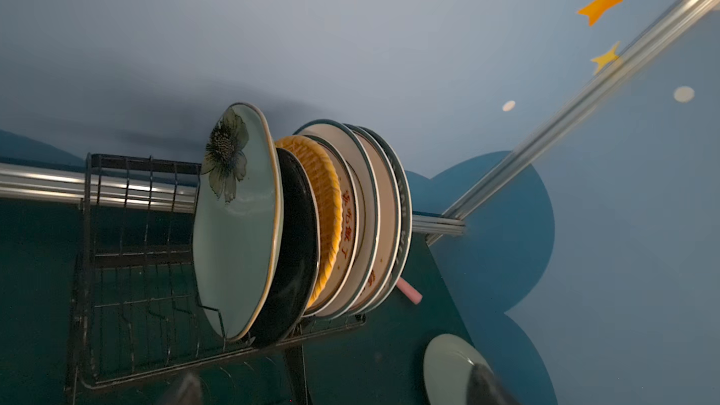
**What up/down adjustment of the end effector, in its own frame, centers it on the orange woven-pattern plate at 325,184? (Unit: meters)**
down 0.050

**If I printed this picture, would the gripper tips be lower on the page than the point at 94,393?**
No.

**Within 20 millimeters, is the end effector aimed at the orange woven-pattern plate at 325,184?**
No.

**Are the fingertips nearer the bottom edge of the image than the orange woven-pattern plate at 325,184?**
Yes.

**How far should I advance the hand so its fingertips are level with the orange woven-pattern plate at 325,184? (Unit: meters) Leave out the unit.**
0.220

